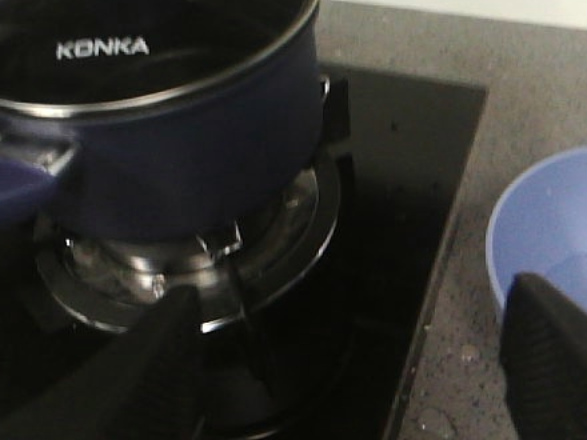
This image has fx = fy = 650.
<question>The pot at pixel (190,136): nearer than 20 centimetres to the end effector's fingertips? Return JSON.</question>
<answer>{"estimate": true}</answer>
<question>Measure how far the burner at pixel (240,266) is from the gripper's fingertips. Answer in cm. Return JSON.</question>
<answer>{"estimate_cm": 24.4}</answer>
